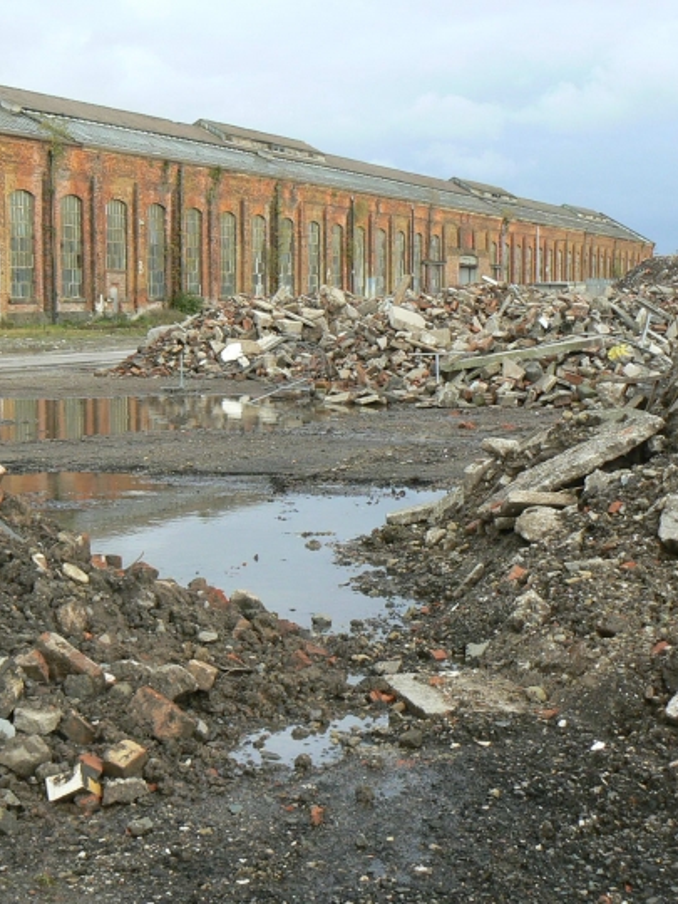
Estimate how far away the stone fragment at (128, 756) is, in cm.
415.2
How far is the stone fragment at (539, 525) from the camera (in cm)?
692.2
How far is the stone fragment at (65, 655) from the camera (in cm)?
461.7
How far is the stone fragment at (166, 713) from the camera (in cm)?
444.5
